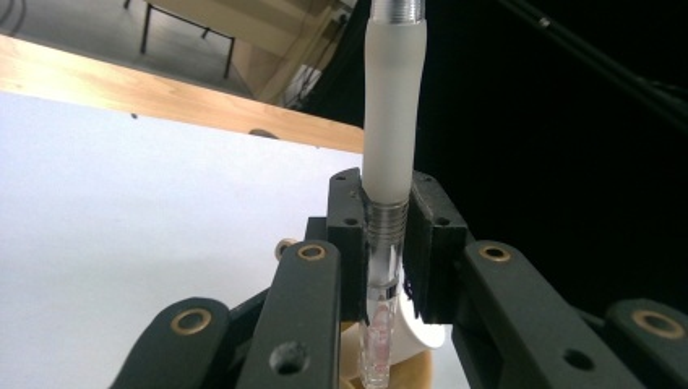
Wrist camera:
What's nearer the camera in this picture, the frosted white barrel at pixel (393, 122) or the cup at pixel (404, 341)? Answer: The nearer to the camera, of the frosted white barrel at pixel (393, 122) and the cup at pixel (404, 341), is the frosted white barrel.
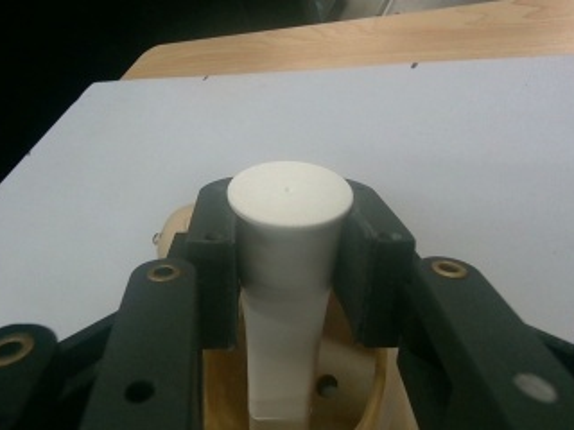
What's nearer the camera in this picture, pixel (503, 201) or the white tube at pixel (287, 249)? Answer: The nearer to the camera, of pixel (503, 201) and the white tube at pixel (287, 249), is the white tube at pixel (287, 249).
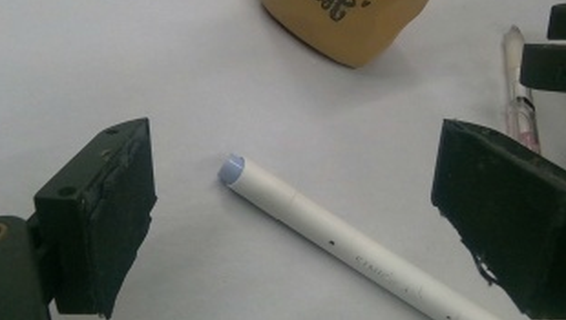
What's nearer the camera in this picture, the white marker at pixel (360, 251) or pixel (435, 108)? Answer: The nearer to the camera, of the white marker at pixel (360, 251) and pixel (435, 108), is the white marker at pixel (360, 251).
